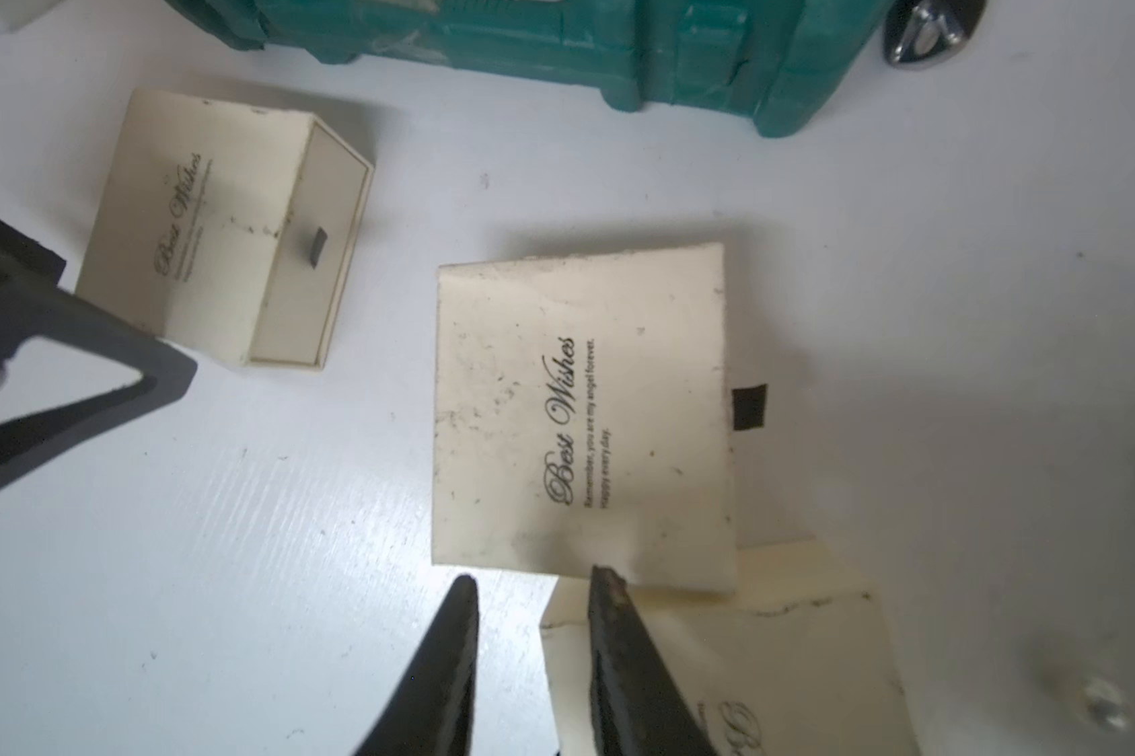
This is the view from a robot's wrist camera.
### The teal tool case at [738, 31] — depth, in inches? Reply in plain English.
Looking through the camera, the teal tool case at [738, 31] is about 4.3 inches away.

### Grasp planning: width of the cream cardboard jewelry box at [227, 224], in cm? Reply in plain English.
Width-wise, the cream cardboard jewelry box at [227, 224] comes in at 8.8 centimeters.

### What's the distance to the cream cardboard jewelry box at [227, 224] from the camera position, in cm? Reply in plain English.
Along the camera's viewing axis, the cream cardboard jewelry box at [227, 224] is 14.5 centimeters out.

